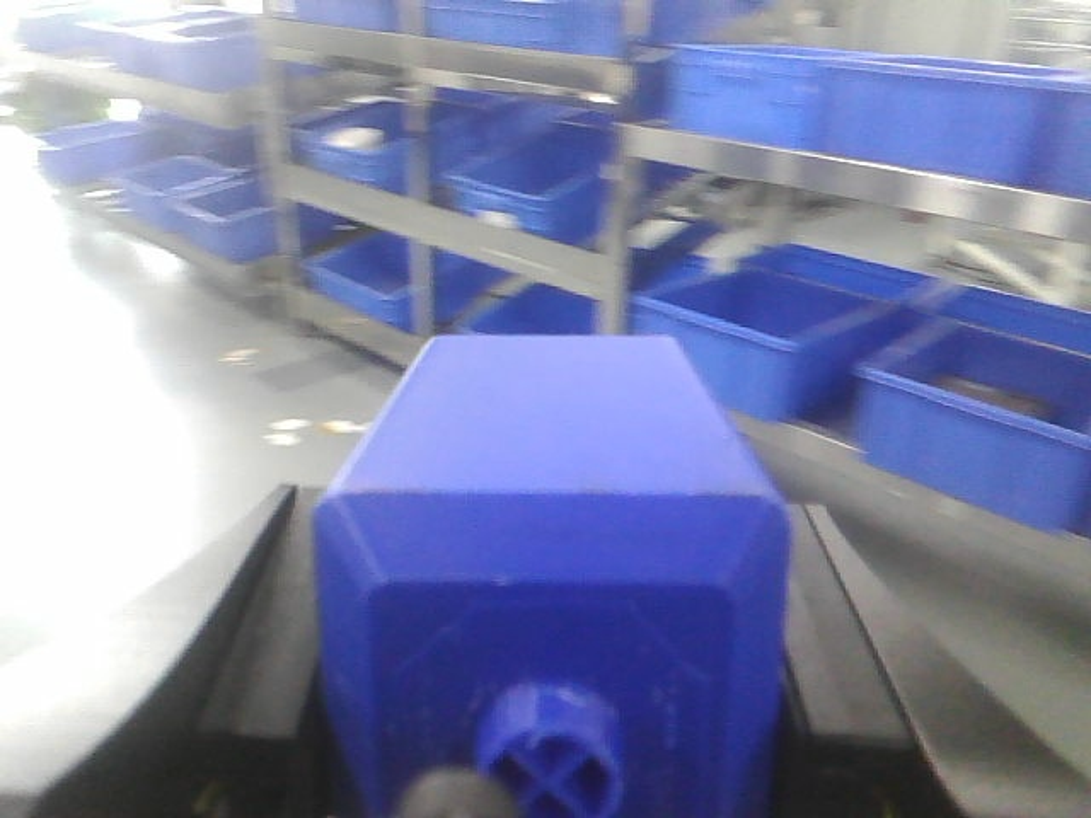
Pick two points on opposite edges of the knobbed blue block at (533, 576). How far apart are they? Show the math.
True size ≈ 4.3 cm
Edge pixels: (317, 576), (786, 576)
Size in pixels = 786 - 317 = 469 px
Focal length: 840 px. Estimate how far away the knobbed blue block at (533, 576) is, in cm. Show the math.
Distance from the camera = focal length * true size / size in pixels = 840 * 4.3 / 469 = 7.7 cm
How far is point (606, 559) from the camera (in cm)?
7.3
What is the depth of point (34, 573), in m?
1.678
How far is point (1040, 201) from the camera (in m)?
1.207
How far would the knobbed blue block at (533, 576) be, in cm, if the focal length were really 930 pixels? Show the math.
Distance from the camera = focal length * true size / size in pixels = 930 * 4.3 / 469 = 8.5 cm
